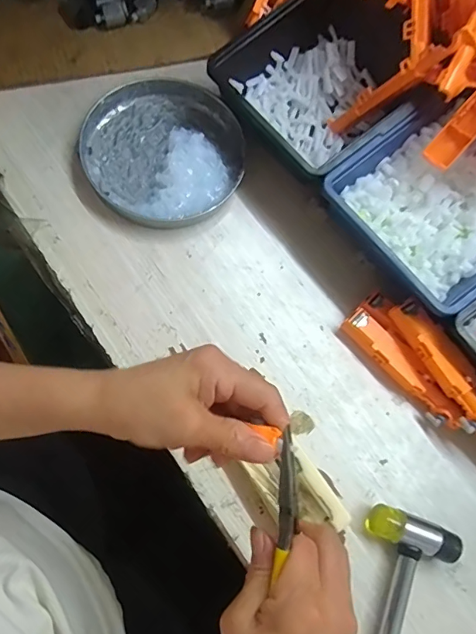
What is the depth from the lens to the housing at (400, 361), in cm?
37.4
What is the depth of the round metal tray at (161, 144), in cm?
41.5
